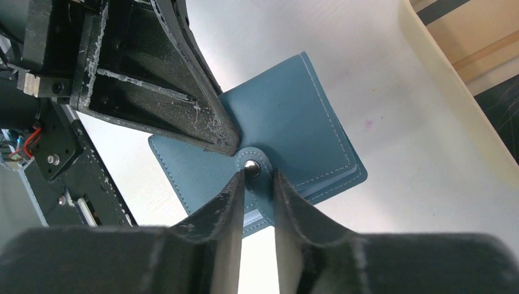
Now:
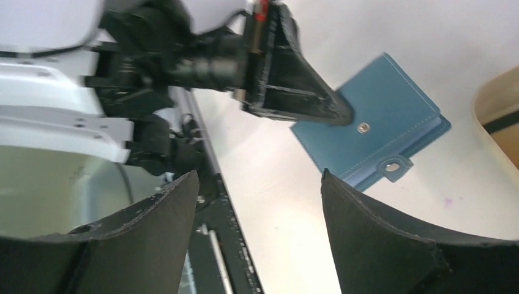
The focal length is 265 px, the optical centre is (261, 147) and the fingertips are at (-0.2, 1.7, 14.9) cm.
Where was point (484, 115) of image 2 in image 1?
[416, 0]
